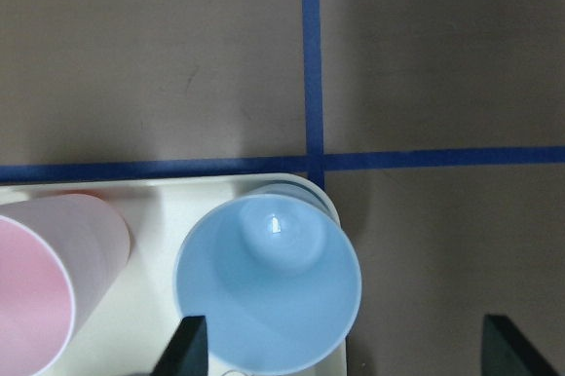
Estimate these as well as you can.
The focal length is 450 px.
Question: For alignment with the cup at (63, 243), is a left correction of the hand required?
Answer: yes

